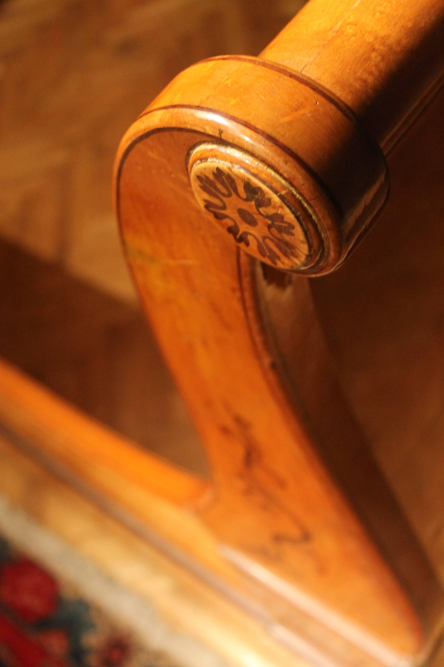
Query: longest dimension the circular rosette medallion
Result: 5.8 cm
